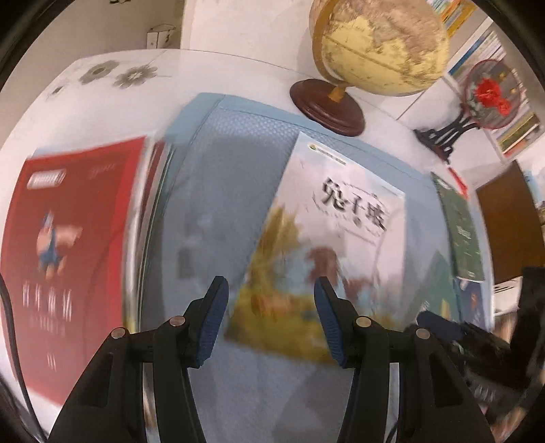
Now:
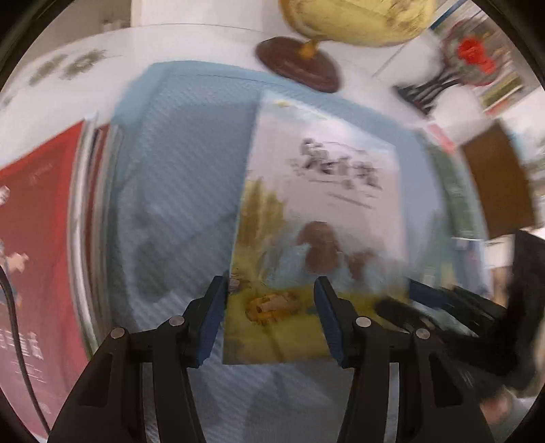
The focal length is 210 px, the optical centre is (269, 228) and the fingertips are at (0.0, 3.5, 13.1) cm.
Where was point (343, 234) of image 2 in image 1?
[346, 261]
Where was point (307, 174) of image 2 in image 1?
[322, 207]
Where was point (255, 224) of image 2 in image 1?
[273, 241]
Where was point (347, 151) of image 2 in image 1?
[359, 193]
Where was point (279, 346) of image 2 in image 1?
[285, 348]
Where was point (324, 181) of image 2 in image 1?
[336, 216]
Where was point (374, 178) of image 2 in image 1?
[380, 219]
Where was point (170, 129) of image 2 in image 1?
[213, 155]
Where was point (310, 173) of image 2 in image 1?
[325, 207]
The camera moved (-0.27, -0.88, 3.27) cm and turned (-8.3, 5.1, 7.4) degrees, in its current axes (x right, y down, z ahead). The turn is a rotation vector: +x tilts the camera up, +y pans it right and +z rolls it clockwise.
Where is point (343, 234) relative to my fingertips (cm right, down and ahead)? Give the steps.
In image 1: (346, 261)
Lens distortion: too large to triangulate
Estimated depth ≈ 15.1 cm
Right of the camera ≈ 5.5 cm
Down from the camera ≈ 0.5 cm
Offset = (right, down, depth) - fingertips = (5.5, 0.5, 15.1) - (0.0, 3.5, 13.1) = (5.5, -3.0, 2.0) cm
Between the fingers? no
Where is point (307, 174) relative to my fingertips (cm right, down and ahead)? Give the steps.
In image 1: (322, 207)
Lens distortion: small
Corrected for the turn = (322, 207) rotated by (8.3, -5.1, -7.4) degrees = (299, 171)
Parallax in x = 299 - 307 = -8 px, too small to triangulate
Estimated depth ≈ 15.5 cm
Right of the camera = (x - centre x) * depth / focal length = (307 - 269) * 15.5 / 210 = 2.8 cm
Down from the camera = (y - centre y) * depth / focal length = (174 - 228) * 15.5 / 210 = -4.0 cm
Offset = (right, down, depth) - fingertips = (2.8, -4.0, 15.5) - (0.0, 3.5, 13.1) = (2.8, -7.5, 2.4) cm
Between the fingers? no
